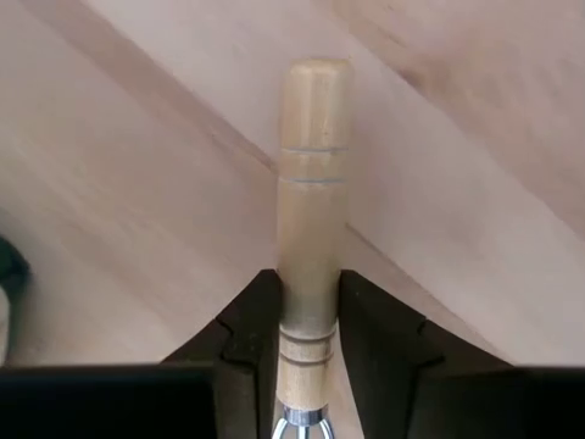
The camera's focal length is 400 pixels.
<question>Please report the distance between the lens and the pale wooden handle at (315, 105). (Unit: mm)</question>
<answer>89 millimeters</answer>
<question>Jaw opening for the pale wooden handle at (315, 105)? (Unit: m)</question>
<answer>0.016 meters</answer>
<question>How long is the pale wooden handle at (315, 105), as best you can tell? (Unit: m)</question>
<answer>0.089 meters</answer>
